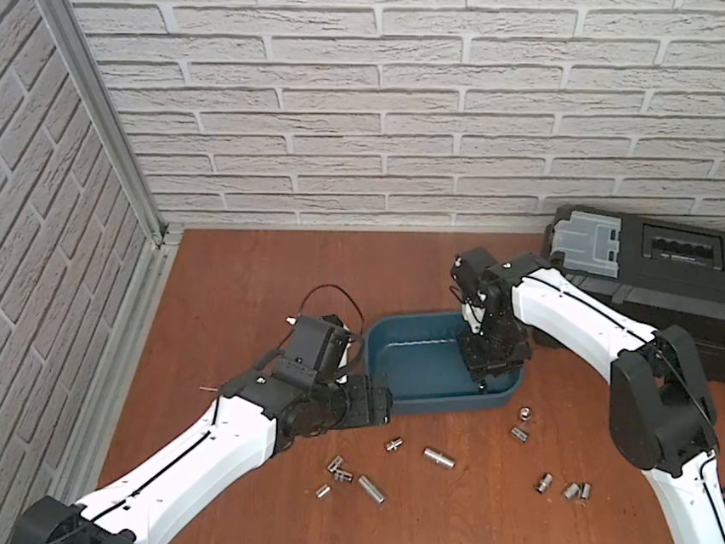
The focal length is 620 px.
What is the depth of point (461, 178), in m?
1.177
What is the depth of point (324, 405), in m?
0.710
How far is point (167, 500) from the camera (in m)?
0.474
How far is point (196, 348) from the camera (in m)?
1.063
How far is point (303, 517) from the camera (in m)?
0.873
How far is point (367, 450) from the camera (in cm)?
93.8
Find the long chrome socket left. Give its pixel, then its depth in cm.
(368, 485), 89.2 cm
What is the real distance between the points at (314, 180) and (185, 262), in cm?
29.3
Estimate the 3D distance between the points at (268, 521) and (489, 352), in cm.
39.5
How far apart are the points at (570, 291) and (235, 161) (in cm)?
71.7
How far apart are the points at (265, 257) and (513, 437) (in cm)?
58.8
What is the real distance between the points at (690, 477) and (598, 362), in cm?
14.5
